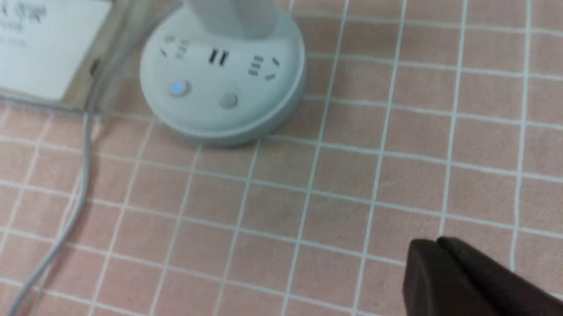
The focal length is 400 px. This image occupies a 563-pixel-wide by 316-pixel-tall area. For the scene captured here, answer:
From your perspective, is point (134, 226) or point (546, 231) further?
point (134, 226)

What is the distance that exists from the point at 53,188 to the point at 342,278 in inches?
9.47

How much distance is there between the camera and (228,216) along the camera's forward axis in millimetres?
303

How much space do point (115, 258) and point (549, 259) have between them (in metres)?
0.311

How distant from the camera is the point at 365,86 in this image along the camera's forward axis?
31.5 centimetres

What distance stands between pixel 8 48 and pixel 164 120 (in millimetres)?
148

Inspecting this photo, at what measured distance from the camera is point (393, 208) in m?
0.289

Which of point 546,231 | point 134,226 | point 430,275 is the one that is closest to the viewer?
point 430,275

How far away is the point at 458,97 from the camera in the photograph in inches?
11.98

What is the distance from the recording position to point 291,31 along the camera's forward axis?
0.999ft

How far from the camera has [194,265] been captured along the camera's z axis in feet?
0.981

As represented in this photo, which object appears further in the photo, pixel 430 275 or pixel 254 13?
pixel 254 13

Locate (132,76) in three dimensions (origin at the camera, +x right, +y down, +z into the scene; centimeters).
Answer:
(-12.8, -7.4, 34.3)

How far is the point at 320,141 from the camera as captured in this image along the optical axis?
308 millimetres

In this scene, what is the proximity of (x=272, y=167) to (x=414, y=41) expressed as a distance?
153mm

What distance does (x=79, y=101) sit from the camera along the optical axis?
32.9 cm

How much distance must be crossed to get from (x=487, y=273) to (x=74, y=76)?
0.323 meters

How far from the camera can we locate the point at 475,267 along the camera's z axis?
0.100 m

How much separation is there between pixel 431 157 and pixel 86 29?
0.947ft

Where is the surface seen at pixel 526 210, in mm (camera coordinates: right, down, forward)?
(170, 33, 278)

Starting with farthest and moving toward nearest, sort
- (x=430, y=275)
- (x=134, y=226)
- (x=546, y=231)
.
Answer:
(x=134, y=226) > (x=546, y=231) > (x=430, y=275)

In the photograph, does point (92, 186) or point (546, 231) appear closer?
point (546, 231)

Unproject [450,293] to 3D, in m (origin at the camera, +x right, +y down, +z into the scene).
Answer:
(0.037, 0.029, 0.088)
